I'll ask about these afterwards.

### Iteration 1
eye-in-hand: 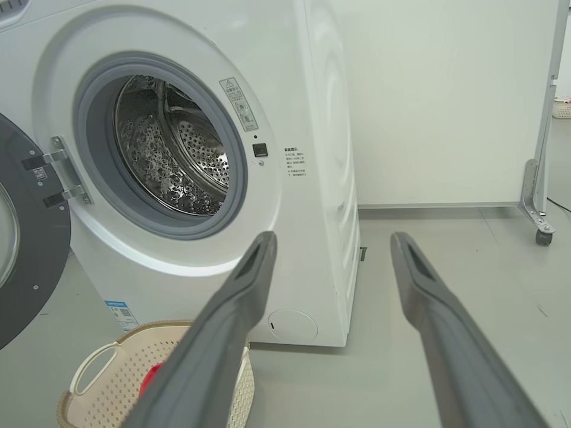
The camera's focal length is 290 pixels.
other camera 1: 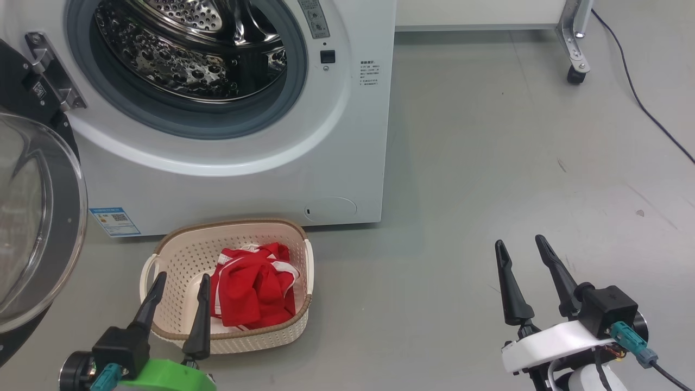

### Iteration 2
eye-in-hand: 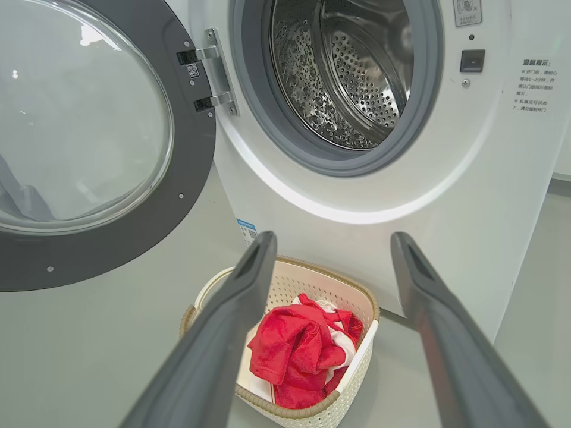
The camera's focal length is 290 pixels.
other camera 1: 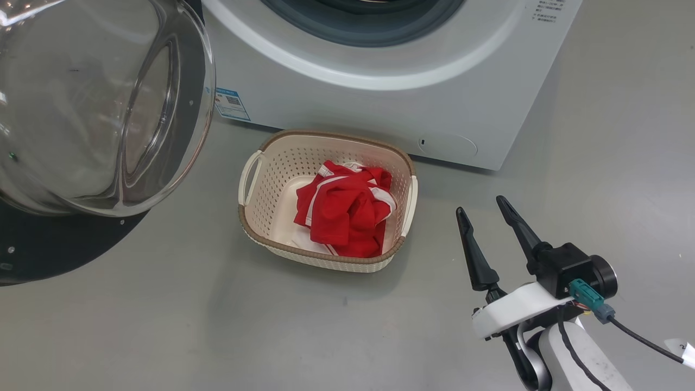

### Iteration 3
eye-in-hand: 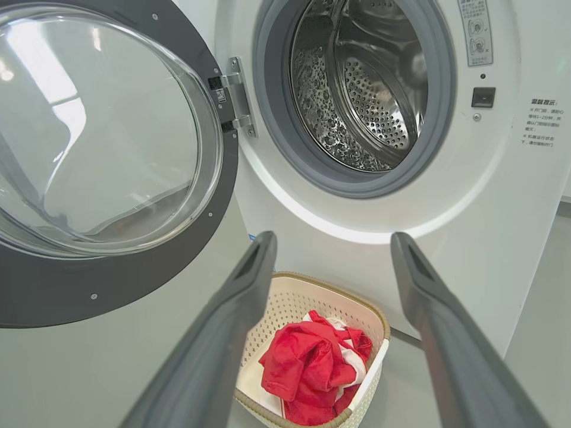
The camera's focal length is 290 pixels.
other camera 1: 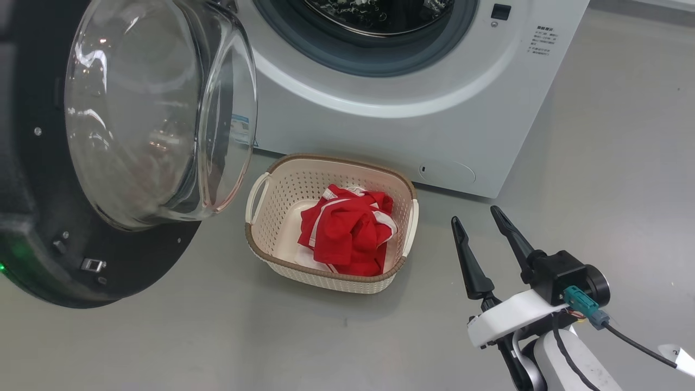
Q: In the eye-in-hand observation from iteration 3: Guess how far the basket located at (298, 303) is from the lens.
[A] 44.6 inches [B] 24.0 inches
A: [B] 24.0 inches
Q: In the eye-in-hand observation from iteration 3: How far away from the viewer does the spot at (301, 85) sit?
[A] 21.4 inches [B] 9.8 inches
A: [A] 21.4 inches
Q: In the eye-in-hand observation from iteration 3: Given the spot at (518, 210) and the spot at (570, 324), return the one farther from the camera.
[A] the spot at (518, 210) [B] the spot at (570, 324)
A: [B] the spot at (570, 324)
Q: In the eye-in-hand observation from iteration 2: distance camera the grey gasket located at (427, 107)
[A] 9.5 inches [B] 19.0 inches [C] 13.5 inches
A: [C] 13.5 inches
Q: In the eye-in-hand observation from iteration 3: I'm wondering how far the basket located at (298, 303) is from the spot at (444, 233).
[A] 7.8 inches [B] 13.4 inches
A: [B] 13.4 inches
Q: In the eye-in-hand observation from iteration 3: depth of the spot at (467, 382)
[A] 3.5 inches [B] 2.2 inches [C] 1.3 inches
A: [B] 2.2 inches
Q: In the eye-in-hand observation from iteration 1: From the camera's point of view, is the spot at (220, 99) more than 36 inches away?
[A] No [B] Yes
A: [A] No
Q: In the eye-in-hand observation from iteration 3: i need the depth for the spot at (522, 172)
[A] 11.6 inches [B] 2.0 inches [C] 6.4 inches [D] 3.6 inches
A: [A] 11.6 inches
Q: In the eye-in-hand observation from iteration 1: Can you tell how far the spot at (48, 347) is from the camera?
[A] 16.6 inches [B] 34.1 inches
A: [B] 34.1 inches
